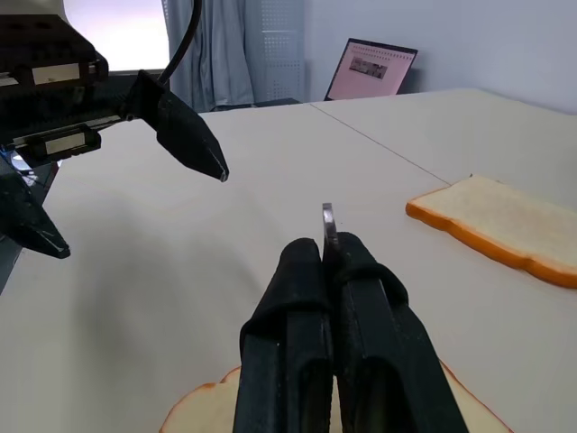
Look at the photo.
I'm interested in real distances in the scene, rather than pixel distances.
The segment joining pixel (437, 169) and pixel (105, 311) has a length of 36.7 centimeters.
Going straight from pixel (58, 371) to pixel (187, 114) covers 14.9 centimeters.
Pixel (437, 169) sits 41.3 centimeters from the camera.
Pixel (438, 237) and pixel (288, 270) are 25.0 centimeters apart.
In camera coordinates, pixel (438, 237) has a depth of 29.1 centimeters.
